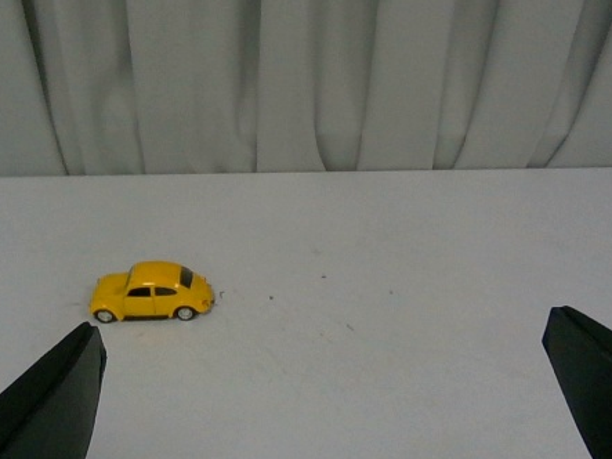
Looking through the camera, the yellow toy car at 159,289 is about 439 mm away.
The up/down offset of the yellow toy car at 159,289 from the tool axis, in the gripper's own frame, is 210 mm down.
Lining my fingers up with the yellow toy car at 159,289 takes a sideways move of 86 mm left.
